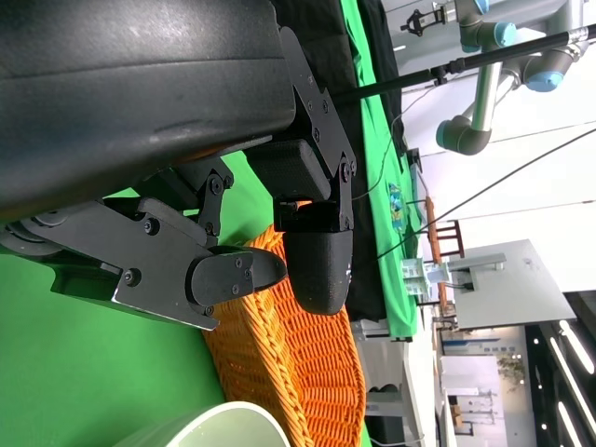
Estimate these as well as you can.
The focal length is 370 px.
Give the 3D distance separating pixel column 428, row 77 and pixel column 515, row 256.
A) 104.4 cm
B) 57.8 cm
A
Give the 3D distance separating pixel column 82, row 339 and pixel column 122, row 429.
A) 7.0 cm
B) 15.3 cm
A
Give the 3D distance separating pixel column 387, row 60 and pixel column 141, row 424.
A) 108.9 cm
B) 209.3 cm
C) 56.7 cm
A
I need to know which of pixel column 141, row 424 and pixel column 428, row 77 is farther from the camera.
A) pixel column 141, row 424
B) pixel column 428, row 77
B
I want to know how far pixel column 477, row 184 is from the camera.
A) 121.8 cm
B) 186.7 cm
B
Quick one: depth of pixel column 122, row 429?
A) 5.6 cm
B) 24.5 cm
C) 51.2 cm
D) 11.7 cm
B
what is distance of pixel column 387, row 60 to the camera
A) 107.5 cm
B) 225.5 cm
A
